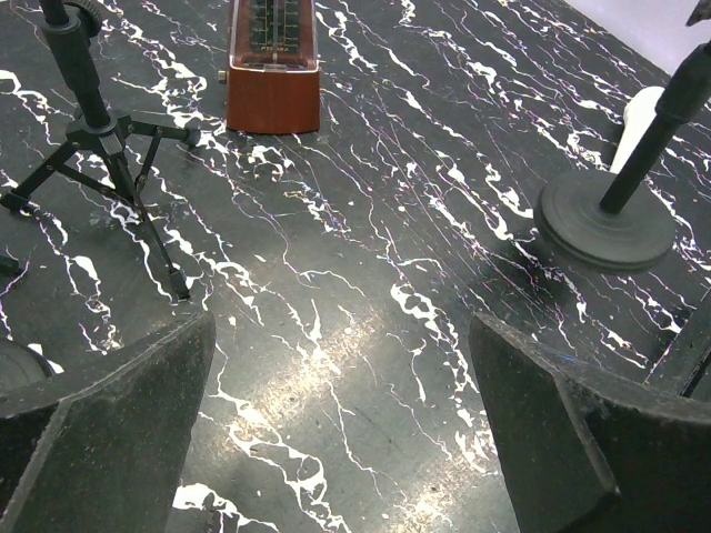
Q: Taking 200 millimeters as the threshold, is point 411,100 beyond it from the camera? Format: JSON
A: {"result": true}
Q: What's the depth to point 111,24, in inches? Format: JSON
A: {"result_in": 18.5}
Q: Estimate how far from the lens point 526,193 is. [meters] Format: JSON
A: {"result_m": 0.455}
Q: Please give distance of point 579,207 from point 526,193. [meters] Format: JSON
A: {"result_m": 0.106}
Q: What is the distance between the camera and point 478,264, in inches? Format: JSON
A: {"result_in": 15.8}
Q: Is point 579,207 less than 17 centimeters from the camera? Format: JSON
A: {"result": false}
